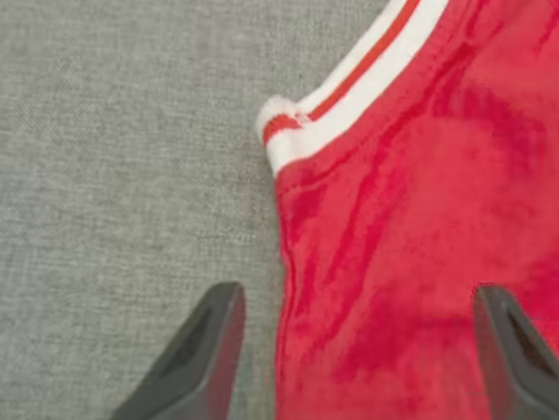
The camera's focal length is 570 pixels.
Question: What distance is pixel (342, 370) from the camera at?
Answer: 11.9 centimeters

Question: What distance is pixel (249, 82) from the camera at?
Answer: 16.1 centimeters

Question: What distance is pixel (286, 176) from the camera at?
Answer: 13.9 centimeters

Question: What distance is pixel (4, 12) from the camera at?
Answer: 17.0 centimeters

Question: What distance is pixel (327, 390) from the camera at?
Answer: 11.7 centimeters

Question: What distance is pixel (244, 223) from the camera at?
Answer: 13.9 centimeters

